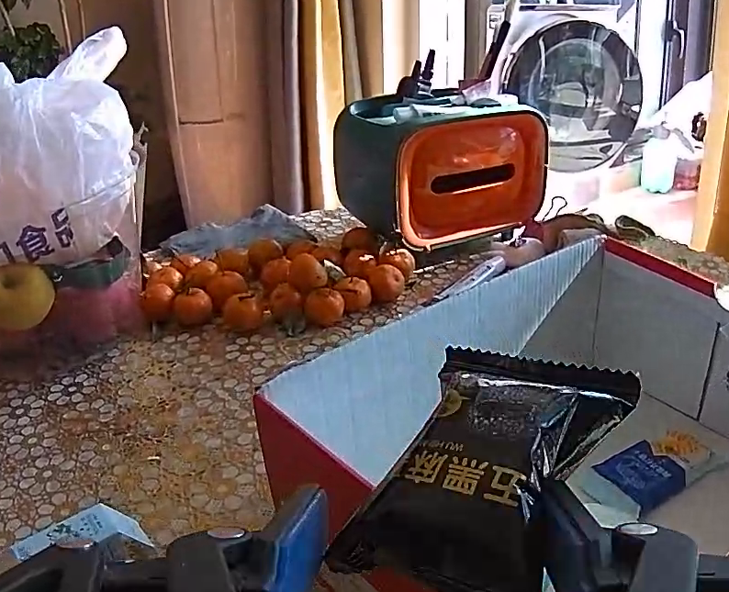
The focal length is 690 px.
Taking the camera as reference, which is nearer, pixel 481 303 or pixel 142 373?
pixel 481 303

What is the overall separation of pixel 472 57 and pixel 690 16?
129.4cm

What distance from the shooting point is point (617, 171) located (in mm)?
2299

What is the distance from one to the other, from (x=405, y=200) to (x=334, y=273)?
0.319ft

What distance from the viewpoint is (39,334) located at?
0.54 metres

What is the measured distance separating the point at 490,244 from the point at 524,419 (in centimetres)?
58.8

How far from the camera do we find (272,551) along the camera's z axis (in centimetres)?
10.3

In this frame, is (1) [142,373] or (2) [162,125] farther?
(2) [162,125]

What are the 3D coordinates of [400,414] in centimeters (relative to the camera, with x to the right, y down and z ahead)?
(2.0, 6.7, 38.8)

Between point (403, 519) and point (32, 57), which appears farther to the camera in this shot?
point (32, 57)

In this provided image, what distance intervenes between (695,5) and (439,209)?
2.38 m

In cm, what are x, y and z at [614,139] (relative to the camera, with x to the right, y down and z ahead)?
(78.1, -50.3, 203.7)

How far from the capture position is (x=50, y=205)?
1.583 ft

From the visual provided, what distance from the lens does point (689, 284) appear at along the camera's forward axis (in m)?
0.41

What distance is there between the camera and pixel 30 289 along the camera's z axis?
509 millimetres

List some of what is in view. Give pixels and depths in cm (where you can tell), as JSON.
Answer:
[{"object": "box", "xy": [347, 449]}, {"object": "black packet", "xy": [494, 476], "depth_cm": 13.1}]

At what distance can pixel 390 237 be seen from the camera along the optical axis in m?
0.65

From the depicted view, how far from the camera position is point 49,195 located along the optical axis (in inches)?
18.86
